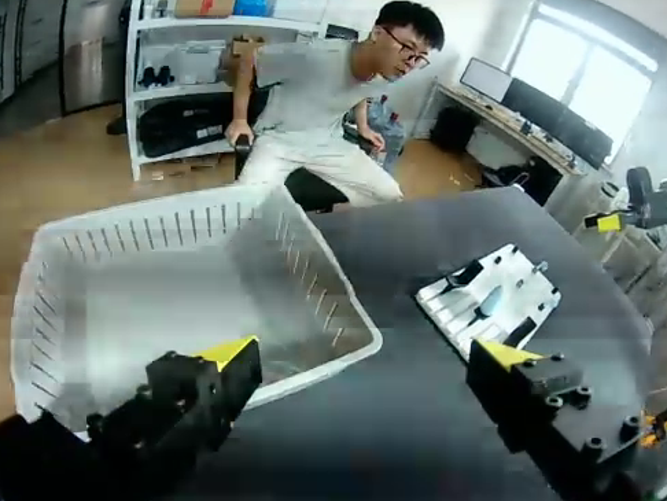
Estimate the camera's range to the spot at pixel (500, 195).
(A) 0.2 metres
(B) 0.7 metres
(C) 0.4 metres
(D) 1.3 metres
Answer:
B
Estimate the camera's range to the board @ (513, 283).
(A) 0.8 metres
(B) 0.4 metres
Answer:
B
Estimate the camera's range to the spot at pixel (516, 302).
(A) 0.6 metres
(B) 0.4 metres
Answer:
B
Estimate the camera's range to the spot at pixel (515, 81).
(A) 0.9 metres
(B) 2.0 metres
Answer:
B
